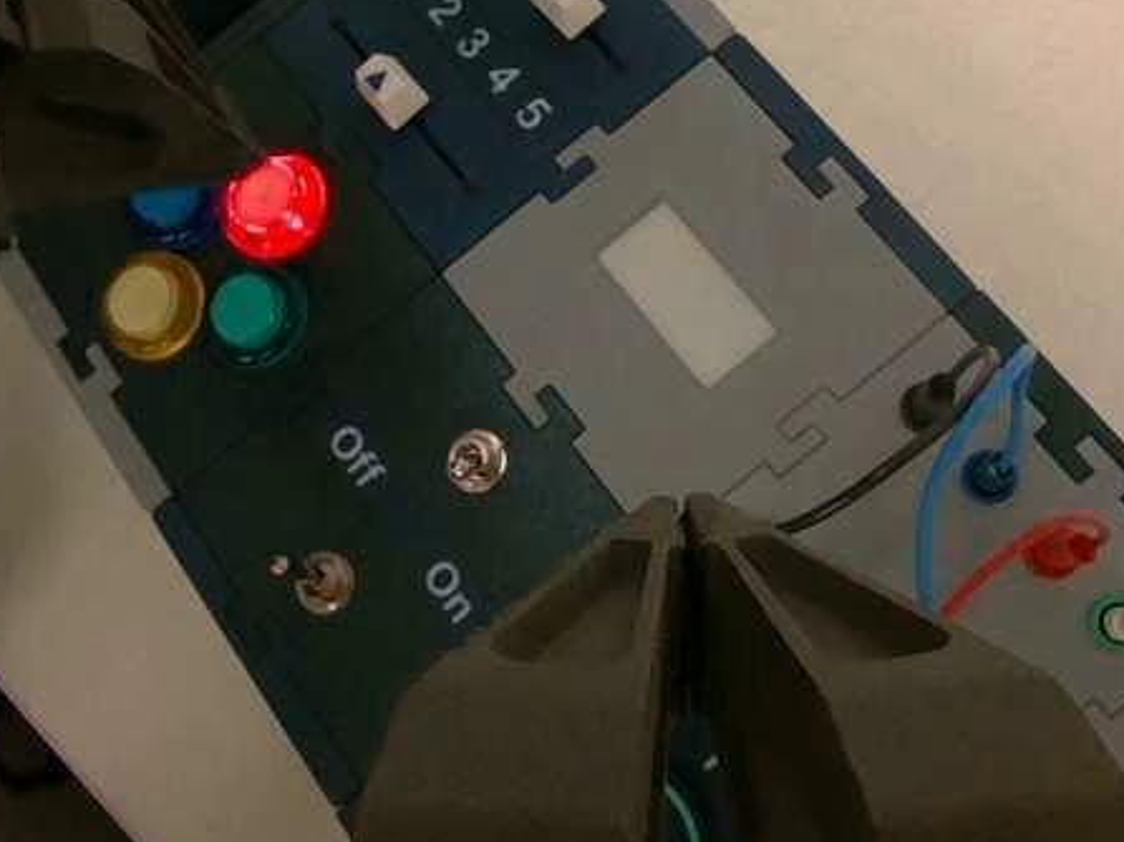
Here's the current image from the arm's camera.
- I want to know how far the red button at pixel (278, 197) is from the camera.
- About 31.1 cm
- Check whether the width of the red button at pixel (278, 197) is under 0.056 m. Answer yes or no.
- Yes
